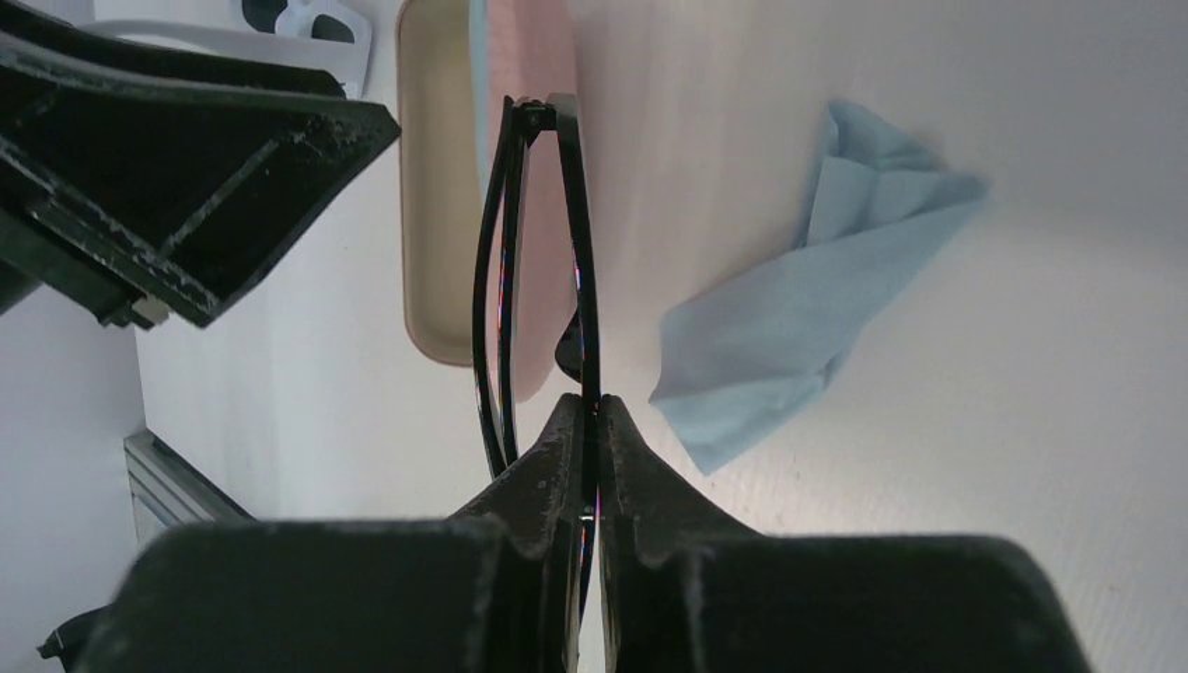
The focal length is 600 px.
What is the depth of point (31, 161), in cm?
14.0
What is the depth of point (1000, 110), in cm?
16.6
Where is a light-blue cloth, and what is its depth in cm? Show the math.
Position in the image: (757, 340)
Edge pixels: (674, 428), (916, 142)
Size in pixels = √((916 - 674)² + (428 - 142)²) = 375 px
True size ≈ 12.5 cm
Depth = focal length · true size / size in pixels = 600 · 12.5 / 375 = 20.0 cm
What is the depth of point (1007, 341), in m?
0.174
